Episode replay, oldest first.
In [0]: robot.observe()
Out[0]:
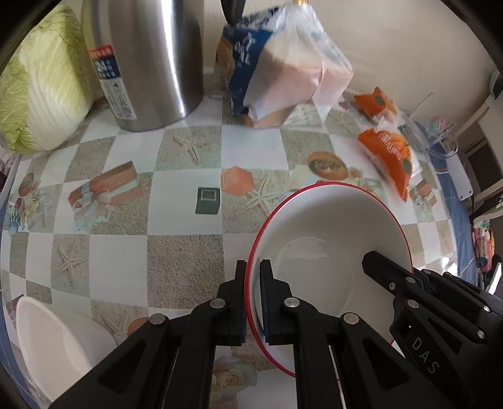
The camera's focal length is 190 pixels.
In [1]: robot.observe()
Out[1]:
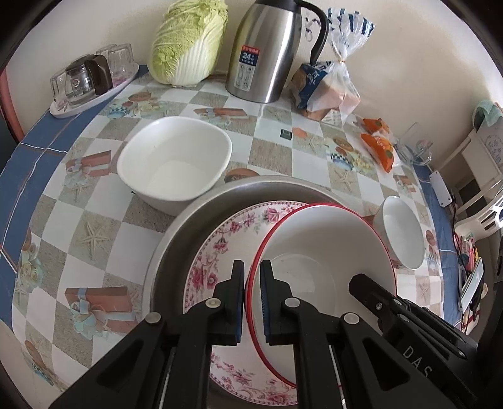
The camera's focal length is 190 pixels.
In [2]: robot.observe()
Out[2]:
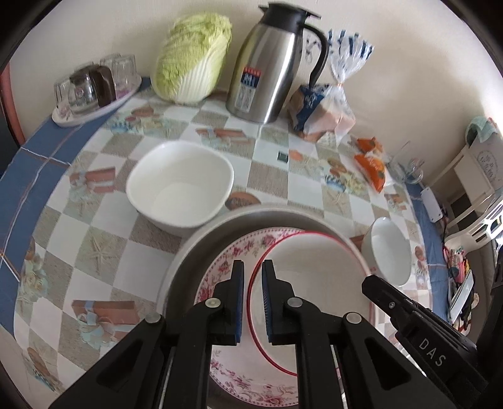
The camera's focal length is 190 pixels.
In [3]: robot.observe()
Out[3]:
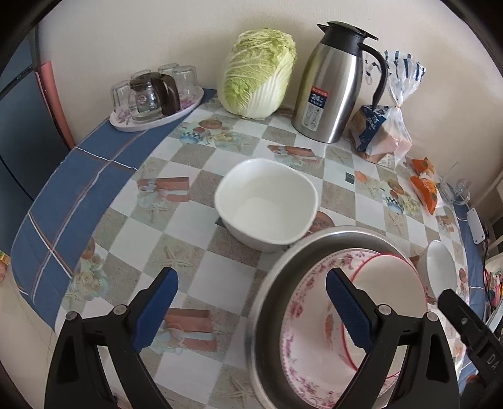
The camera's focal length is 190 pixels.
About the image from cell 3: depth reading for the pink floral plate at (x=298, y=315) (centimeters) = 16
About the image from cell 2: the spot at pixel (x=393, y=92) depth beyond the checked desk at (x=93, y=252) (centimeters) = 17
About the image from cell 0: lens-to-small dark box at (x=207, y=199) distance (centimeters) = 17
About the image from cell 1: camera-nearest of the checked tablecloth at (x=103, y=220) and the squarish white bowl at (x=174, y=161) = checked tablecloth
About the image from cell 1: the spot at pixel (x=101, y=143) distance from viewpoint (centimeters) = 22
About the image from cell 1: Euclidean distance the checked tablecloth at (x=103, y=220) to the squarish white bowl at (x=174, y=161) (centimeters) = 12
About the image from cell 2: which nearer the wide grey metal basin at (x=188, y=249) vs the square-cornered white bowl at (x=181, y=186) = wide grey metal basin
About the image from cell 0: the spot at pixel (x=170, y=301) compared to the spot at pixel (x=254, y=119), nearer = spot at pixel (x=170, y=301)
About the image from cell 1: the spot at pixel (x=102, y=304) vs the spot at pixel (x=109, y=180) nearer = spot at pixel (x=102, y=304)
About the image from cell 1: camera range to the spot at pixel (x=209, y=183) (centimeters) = 16
